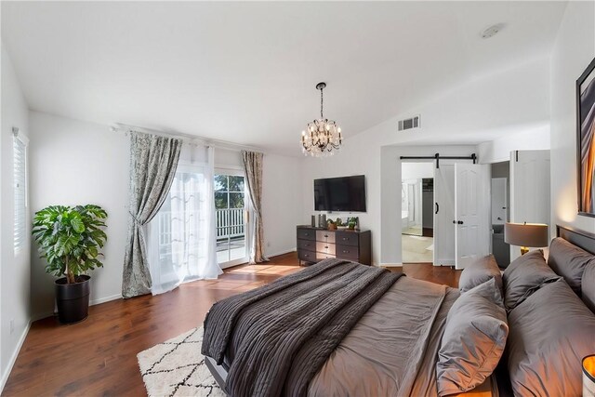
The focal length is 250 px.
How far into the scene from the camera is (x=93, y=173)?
335 cm

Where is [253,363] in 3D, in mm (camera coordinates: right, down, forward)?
(-244, 913, 1387)

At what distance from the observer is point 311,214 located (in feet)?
20.7

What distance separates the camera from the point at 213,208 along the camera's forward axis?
454cm

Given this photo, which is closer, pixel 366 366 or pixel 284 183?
pixel 366 366

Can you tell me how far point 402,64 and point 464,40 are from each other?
627mm

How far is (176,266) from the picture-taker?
413cm

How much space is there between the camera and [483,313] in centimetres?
123

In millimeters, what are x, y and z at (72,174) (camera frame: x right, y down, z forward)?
(-2856, -307, 3197)

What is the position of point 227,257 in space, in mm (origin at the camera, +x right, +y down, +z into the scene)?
(-1416, 1182, 5070)

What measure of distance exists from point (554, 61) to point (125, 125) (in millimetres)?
5299

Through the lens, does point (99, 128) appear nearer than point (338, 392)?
No

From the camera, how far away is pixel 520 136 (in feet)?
12.8

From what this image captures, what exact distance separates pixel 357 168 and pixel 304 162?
1.58 metres

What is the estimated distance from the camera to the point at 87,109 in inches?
119

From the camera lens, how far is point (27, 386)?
1.92m

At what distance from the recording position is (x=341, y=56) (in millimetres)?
2668

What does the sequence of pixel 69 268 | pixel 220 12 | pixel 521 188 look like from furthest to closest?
pixel 521 188 > pixel 69 268 > pixel 220 12

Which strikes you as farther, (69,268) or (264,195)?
(264,195)

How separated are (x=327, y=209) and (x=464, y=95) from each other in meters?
3.20

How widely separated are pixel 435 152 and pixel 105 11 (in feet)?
16.7

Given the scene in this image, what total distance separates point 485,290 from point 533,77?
3.28 metres

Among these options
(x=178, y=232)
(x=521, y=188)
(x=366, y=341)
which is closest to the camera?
(x=366, y=341)
